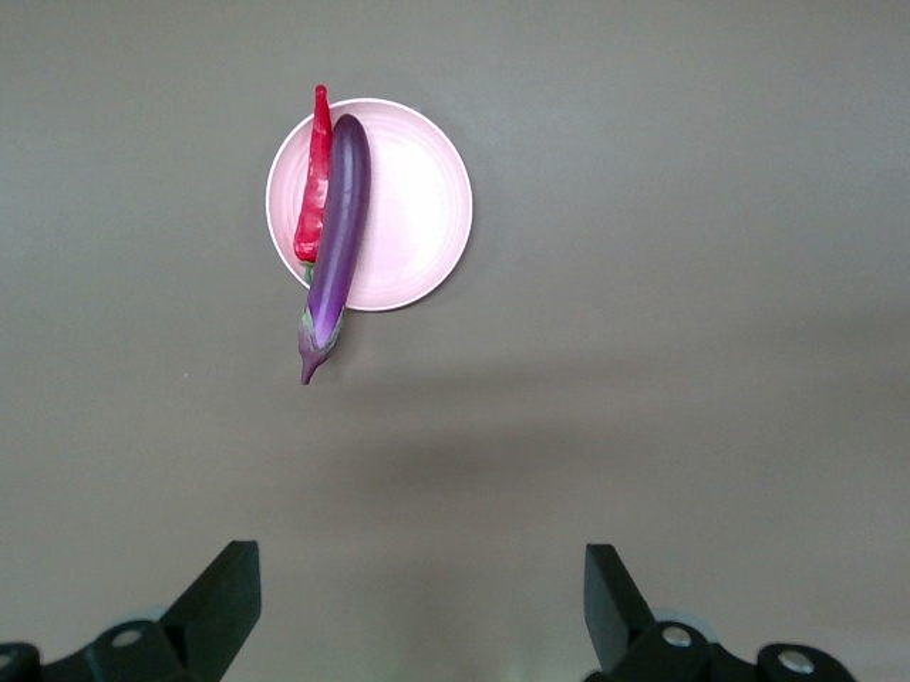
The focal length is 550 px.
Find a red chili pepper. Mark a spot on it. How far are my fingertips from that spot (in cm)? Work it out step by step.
Where the fingertips would meet: pixel (424, 555), depth: about 16.4 cm
Red chili pepper: pixel (307, 233), depth: about 52.3 cm
Forward = object depth - fingertip depth = 52.3 - 16.4 = 35.9 cm
Right of the fingertips: about -13.4 cm
Down from the fingertips: about -17.0 cm
Total distance = sqrt(forward^2 + right^2 + down^2) = sqrt(35.9^2 + (-13.4)^2 + (-17.0)^2) = 41.9 cm
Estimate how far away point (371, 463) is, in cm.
59.3
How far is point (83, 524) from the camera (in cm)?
61.1
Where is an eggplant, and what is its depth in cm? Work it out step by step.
Position in the image: (349, 171)
Edges: (316, 369), (359, 121)
Size in the image = sqrt((359 - 316)^2 + (369 - 121)^2) = 252 px
Physical size: about 23.3 cm
Distance from the camera = focal length * physical size / size in the image = 550 * 23.3 / 252 = 50.9 cm
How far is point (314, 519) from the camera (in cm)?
60.6
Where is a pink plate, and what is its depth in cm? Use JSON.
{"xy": [418, 220], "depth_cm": 54.1}
